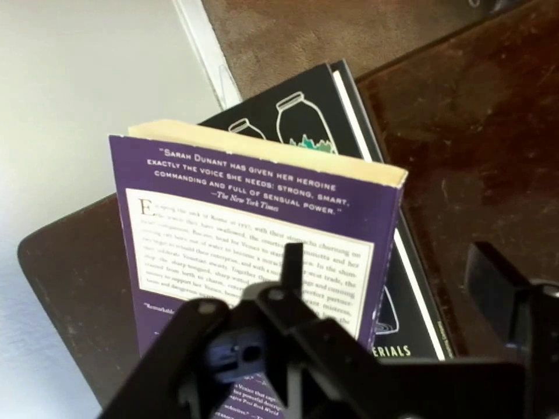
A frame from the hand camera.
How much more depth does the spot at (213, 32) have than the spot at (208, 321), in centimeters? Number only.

110.2

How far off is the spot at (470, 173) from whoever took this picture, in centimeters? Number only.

19.3

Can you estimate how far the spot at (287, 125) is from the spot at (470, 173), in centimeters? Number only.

9.4

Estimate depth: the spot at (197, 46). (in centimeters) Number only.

116.7

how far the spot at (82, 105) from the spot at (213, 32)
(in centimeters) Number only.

52.6

